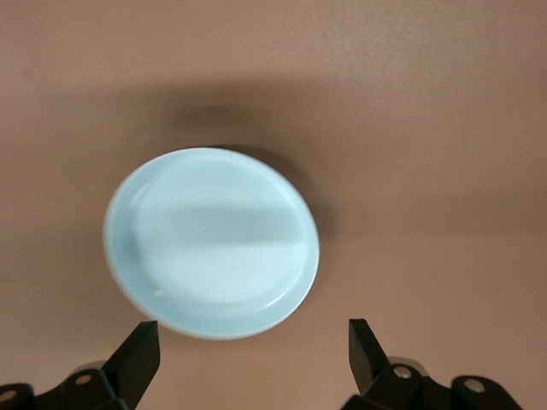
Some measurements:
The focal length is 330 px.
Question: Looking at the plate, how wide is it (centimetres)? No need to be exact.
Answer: Around 19 centimetres, I'd say.

